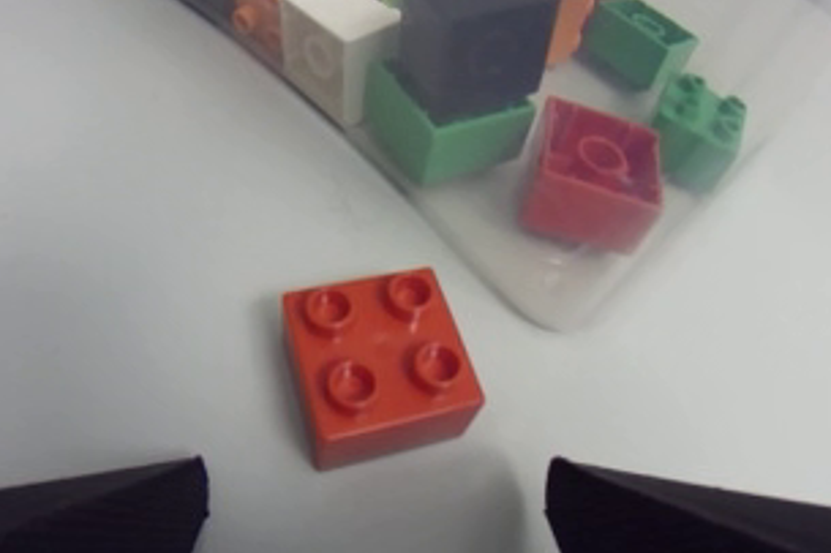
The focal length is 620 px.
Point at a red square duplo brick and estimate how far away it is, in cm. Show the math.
Position in the image: (385, 366)
Edges: (295, 384), (461, 342)
Size in the image = √((461 − 295)² + (384 − 342)²) = 171 px
True size ≈ 3.2 cm
Distance = focal length × true size ÷ size in the image = 620 × 3.2 ÷ 171 = 11.6 cm
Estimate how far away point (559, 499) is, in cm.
10.0
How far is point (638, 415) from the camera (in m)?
0.14
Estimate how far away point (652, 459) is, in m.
0.13
